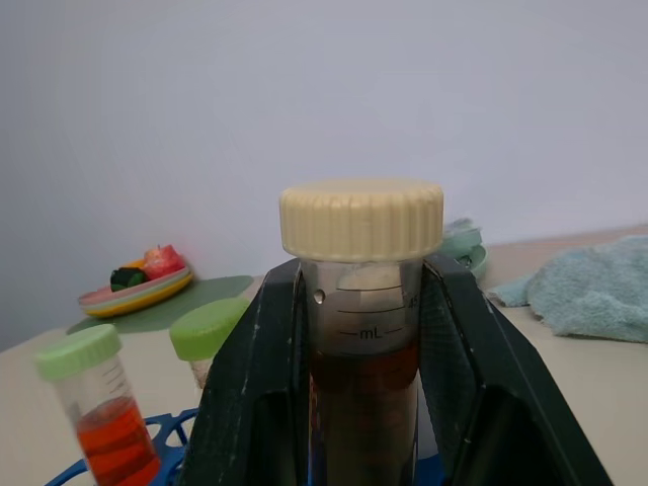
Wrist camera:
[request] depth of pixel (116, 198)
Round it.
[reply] 81 centimetres
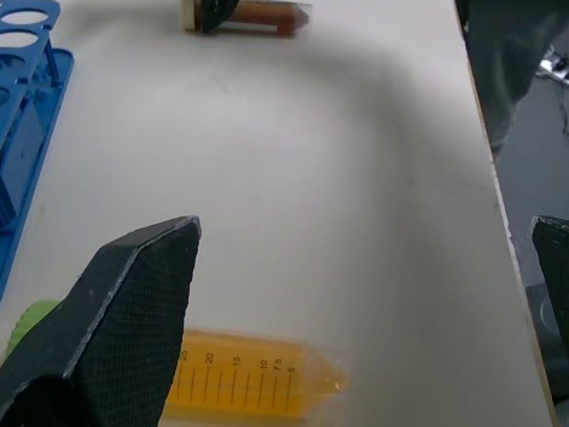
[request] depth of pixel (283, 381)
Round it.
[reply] 18 centimetres
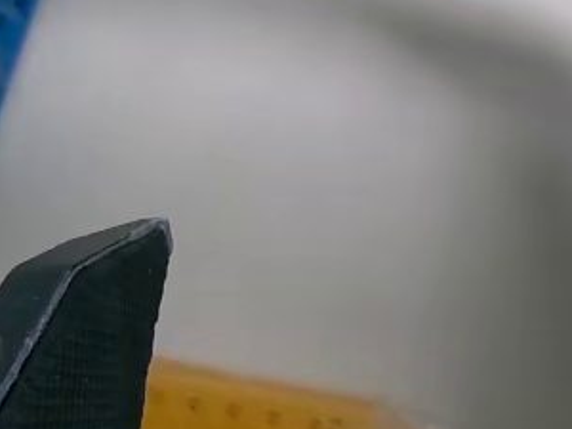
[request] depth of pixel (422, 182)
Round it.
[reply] 27 centimetres
